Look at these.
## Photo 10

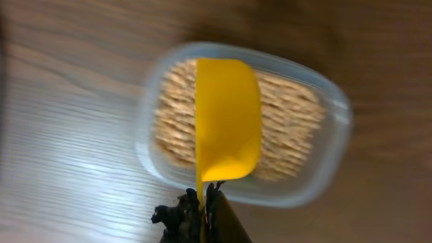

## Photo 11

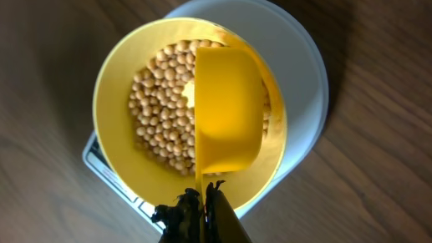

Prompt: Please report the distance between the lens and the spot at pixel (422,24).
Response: 18.8 cm

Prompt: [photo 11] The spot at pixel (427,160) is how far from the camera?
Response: 20.7 cm

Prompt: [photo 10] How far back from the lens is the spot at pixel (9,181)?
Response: 28.1 cm

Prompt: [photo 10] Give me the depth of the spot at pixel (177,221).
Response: 7.6 cm

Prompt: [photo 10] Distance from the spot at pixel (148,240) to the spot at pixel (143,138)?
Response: 17.5 cm

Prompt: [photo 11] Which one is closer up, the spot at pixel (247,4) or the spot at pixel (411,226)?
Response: the spot at pixel (247,4)

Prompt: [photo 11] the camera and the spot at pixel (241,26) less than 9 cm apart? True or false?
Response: false

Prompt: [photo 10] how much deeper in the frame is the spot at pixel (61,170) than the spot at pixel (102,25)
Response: 3.9 cm

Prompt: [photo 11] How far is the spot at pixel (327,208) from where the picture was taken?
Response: 23.4 cm

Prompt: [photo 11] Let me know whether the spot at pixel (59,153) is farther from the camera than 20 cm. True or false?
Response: true

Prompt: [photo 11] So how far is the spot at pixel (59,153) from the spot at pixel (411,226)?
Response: 33.7 cm

